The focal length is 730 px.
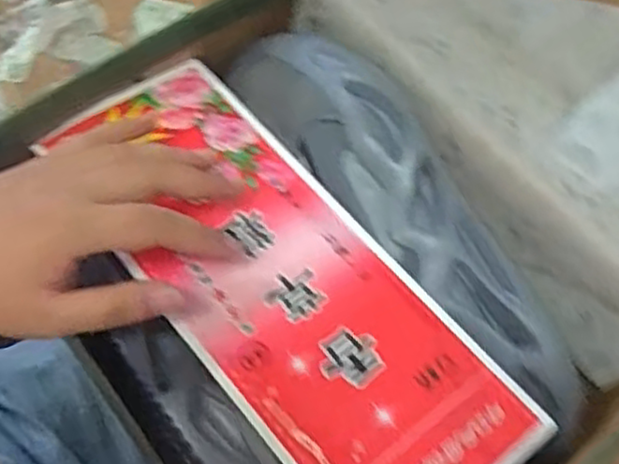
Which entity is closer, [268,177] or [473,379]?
[473,379]

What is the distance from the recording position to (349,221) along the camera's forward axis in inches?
15.96

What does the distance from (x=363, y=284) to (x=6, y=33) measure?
377mm

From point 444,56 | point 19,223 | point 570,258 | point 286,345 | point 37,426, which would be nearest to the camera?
point 19,223

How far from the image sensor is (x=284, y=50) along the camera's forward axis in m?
0.458

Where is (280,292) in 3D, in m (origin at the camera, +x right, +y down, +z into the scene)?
(-0.015, 0.031, 0.371)

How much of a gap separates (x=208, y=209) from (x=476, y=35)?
0.215 meters

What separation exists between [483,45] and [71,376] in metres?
0.377

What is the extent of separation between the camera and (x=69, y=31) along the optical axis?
57.1 cm

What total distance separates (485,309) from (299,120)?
153mm

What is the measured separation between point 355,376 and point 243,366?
0.055 m

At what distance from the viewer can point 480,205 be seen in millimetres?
438

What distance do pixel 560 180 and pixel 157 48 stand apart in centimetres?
24.6

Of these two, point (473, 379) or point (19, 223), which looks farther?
point (473, 379)

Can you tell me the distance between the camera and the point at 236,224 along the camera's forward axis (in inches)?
15.32

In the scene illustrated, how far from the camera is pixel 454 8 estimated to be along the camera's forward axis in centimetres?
48.5

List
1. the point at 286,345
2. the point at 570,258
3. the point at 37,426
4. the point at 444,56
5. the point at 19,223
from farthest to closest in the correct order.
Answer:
1. the point at 37,426
2. the point at 444,56
3. the point at 570,258
4. the point at 286,345
5. the point at 19,223

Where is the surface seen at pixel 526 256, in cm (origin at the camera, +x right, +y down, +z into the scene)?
(12.8, 1.5, 43.7)

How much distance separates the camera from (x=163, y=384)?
35.2cm

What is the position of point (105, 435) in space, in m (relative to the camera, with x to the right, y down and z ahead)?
(-0.149, 0.149, 0.520)

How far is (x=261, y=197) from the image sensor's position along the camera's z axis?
403mm

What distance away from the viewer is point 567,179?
40.8cm
